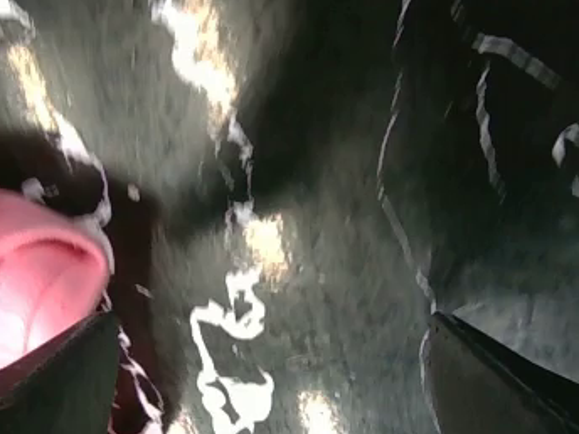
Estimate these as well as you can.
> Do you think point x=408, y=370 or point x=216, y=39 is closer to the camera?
It's point x=216, y=39.
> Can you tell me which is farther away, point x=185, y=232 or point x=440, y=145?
Point x=185, y=232 sits farther back.
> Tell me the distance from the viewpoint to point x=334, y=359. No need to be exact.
That's 171 mm.
